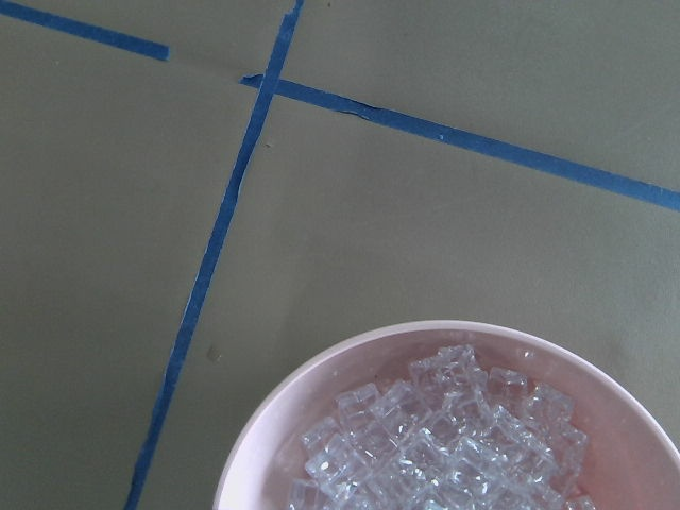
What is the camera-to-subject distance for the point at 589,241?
0.940 feet

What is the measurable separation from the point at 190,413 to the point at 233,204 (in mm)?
137

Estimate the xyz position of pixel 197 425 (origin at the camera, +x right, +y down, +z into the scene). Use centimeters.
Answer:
(-9.2, 11.0, 31.4)

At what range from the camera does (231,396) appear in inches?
12.27

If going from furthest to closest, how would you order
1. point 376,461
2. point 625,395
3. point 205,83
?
point 205,83
point 376,461
point 625,395

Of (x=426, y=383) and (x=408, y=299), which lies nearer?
(x=426, y=383)

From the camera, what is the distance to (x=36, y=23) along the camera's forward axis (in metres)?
0.34

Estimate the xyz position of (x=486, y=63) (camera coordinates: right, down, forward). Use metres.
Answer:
(0.087, -0.115, 0.296)

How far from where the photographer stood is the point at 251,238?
31.3cm

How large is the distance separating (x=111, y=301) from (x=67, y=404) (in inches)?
2.96

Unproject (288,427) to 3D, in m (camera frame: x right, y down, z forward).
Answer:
(-0.027, 0.090, 0.255)

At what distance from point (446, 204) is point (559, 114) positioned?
0.275 ft

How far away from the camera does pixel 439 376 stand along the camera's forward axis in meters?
0.26

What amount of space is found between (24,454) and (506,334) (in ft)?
1.07

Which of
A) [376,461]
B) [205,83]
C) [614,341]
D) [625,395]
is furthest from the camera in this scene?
[205,83]

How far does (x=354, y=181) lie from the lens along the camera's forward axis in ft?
1.00

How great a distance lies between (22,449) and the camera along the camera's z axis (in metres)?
0.33

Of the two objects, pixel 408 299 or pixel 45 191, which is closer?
pixel 408 299

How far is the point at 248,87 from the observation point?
12.39 inches

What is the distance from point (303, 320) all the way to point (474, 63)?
18.9 centimetres

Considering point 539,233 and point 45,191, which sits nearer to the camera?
point 539,233

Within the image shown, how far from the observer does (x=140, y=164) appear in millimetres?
323

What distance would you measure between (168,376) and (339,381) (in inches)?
4.93
